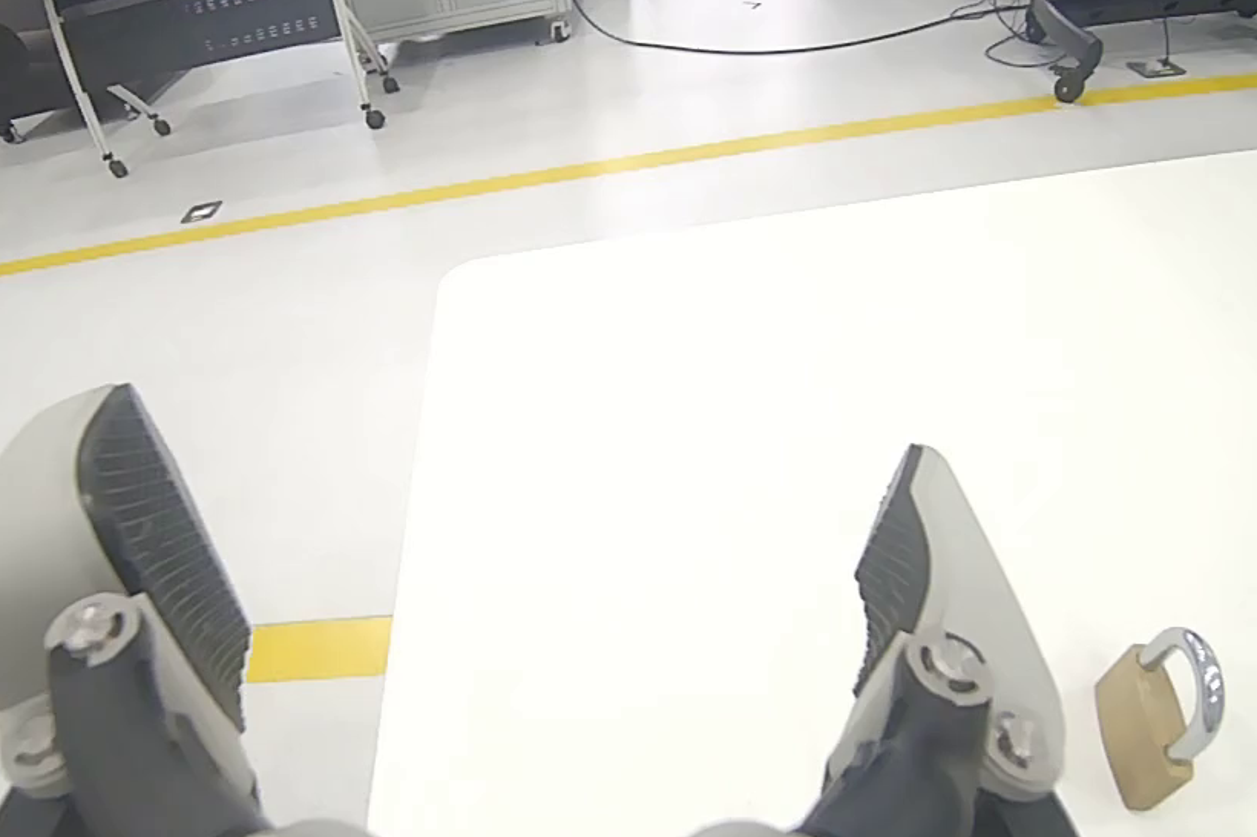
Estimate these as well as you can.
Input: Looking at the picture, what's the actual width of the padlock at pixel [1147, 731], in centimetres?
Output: About 4.2 centimetres.
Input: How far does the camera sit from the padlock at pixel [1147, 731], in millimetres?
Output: Looks like 236 millimetres.
